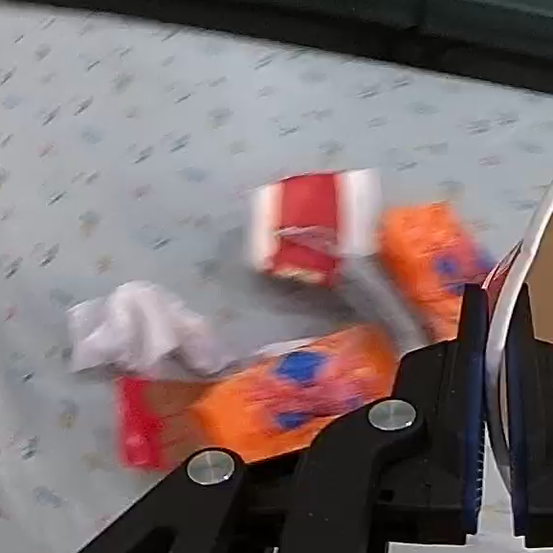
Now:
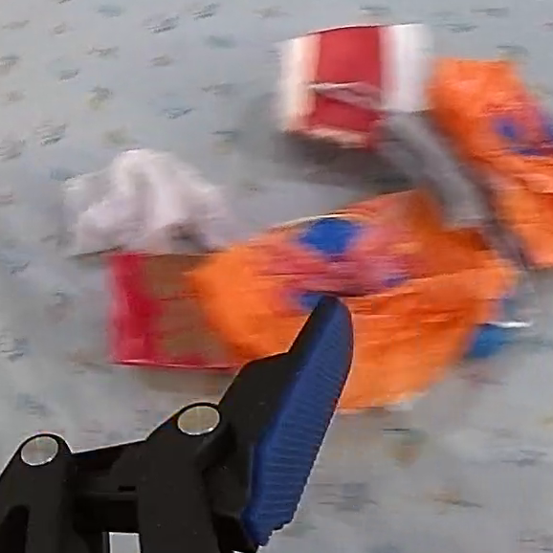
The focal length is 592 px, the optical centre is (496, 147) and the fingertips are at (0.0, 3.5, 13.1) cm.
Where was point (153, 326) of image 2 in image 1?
[156, 437]
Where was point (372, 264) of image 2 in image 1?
[335, 387]
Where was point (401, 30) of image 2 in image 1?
[354, 177]
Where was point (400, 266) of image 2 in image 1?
[357, 388]
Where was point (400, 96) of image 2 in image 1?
[354, 241]
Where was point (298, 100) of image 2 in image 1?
[267, 243]
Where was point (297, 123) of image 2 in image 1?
[266, 263]
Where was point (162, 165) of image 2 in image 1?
[154, 299]
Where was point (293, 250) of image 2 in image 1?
[272, 379]
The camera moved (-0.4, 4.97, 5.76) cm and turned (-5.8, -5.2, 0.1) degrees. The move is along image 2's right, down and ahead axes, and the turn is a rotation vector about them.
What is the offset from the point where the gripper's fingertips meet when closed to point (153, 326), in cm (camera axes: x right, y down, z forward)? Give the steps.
Match in image 1: (156, 437)
Lens distortion: too large to triangulate
Depth ≈ 22.5 cm
Right of the camera ≈ -15.4 cm
Down from the camera ≈ 8.0 cm
Offset = (right, down, depth) − fingertips = (-15.4, 8.0, 22.5) − (0.0, 3.5, 13.1) = (-15.4, 4.5, 9.4) cm
Between the fingers? no
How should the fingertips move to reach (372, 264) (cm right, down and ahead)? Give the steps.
Match in image 1: (335, 387)
Lens distortion: too large to triangulate
Depth ≈ 27.0 cm
Right of the camera ≈ -5.8 cm
Down from the camera ≈ 5.5 cm
Offset = (right, down, depth) − fingertips = (-5.8, 5.5, 27.0) − (0.0, 3.5, 13.1) = (-5.8, 2.0, 13.9) cm
Between the fingers? no
